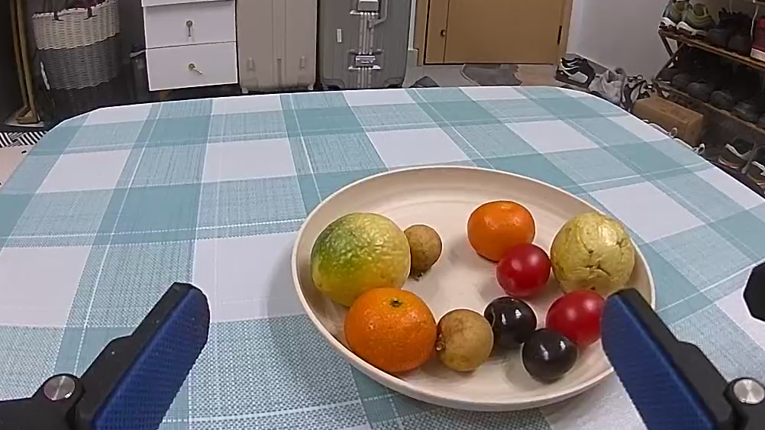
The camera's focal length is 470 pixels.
If arms enter from the left and right edges of the photo and the nearer arm always does the grasp, should the right arm take the small dark fruit at (550, 354)?
yes

If this photo were flipped left to right, which half would the round red tomato at (524, 267) appear in, left or right?
left

If the screen darkens row by row starting at the bottom, which of the round red tomato at (524, 267) or the brown round fruit at (464, 336) goes dark first?
the brown round fruit

